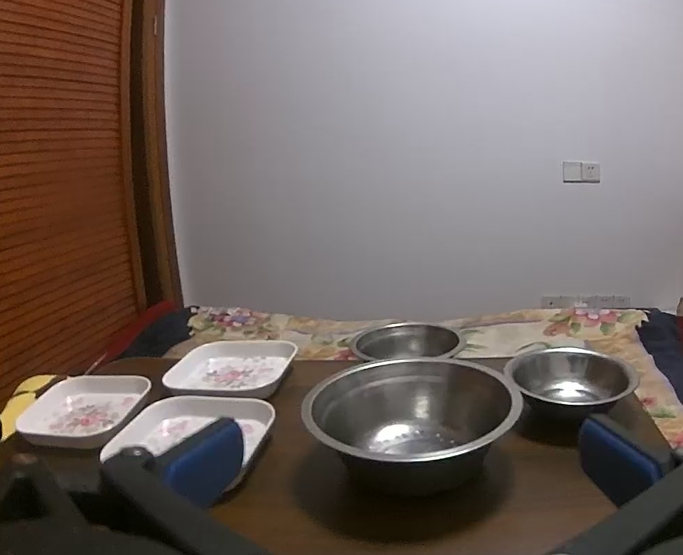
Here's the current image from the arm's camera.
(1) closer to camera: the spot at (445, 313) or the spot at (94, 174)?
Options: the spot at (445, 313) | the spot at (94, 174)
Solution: the spot at (94, 174)
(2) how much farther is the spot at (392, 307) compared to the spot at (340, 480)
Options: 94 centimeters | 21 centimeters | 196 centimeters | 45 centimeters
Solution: 196 centimeters
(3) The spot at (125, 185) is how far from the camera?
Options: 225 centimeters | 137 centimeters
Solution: 137 centimeters
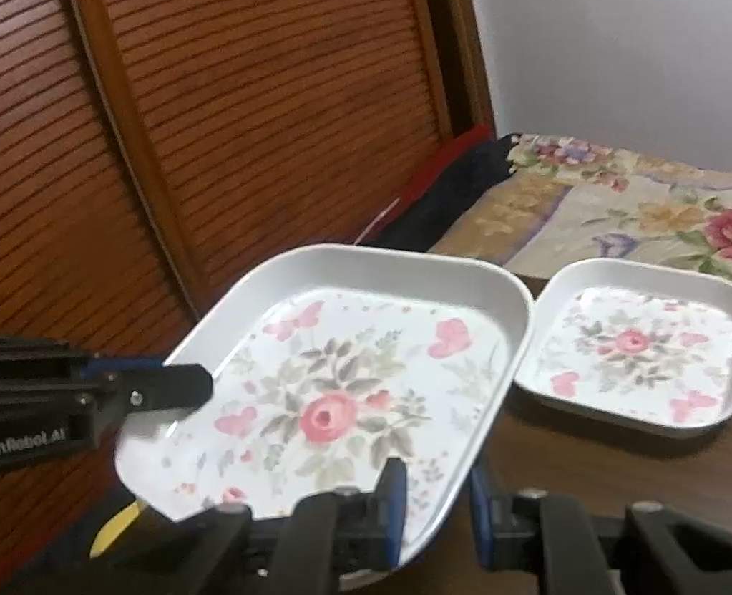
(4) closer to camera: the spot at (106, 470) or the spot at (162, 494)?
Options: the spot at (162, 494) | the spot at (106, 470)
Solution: the spot at (162, 494)
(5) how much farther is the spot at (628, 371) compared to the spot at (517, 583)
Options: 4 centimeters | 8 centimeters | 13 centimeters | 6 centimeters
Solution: 8 centimeters
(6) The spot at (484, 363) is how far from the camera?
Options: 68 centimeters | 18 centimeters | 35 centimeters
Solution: 18 centimeters
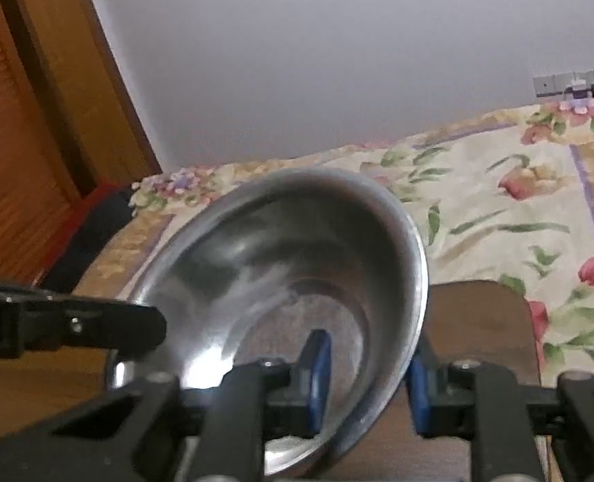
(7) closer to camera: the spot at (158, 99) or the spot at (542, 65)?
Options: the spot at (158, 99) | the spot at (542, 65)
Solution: the spot at (542, 65)
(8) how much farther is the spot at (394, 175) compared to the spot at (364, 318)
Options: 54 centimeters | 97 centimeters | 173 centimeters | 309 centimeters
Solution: 97 centimeters
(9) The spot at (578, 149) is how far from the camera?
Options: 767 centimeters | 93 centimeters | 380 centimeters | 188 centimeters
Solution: 93 centimeters
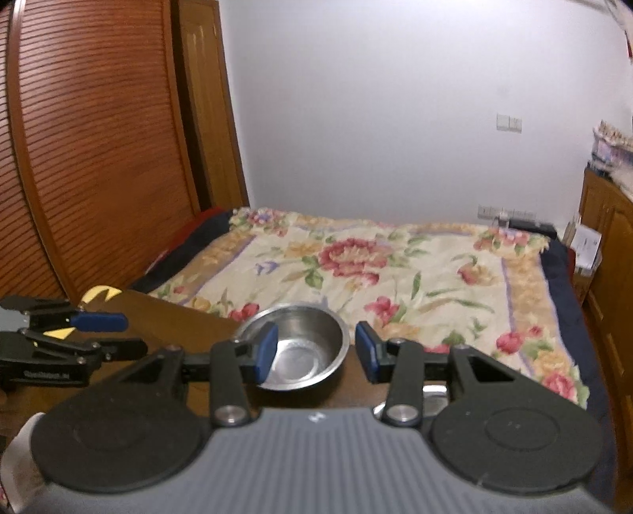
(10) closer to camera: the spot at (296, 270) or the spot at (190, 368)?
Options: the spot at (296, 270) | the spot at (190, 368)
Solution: the spot at (190, 368)
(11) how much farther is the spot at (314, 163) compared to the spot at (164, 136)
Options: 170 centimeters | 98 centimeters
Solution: 98 centimeters
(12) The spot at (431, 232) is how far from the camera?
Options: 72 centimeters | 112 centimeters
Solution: 112 centimeters
